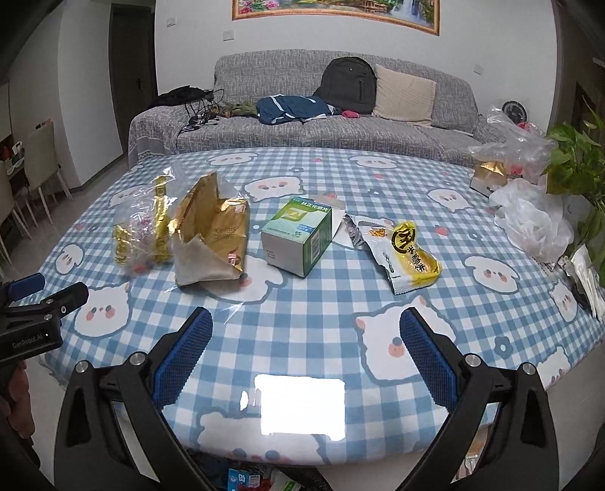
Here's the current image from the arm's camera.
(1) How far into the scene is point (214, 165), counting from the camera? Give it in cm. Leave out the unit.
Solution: 47.9
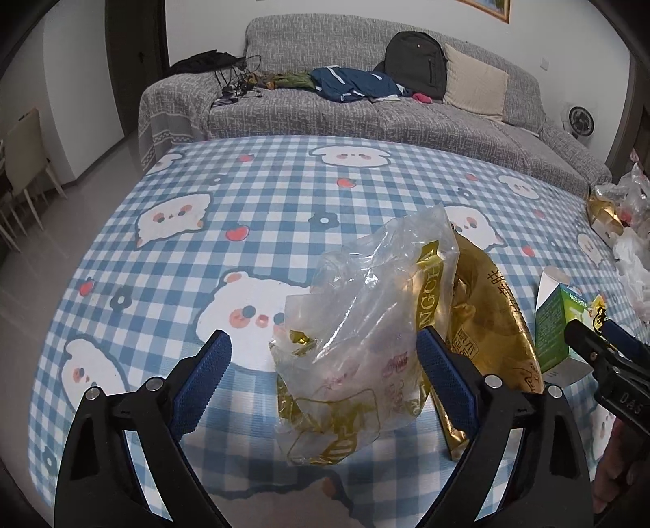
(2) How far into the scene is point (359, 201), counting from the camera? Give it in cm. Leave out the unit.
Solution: 27.1
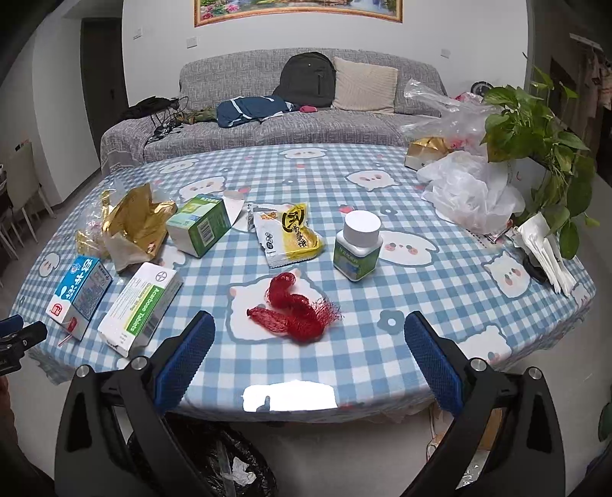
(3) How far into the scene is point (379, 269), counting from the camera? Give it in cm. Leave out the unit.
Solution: 27.6
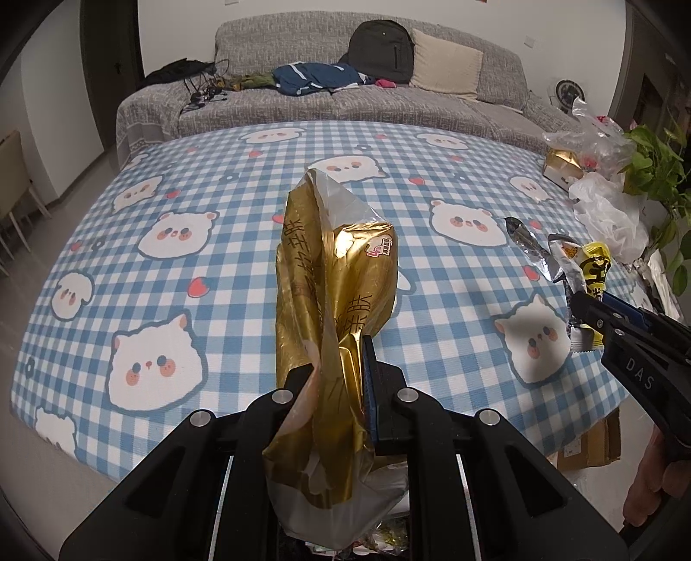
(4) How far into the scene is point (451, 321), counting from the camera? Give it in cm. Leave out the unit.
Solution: 20.6
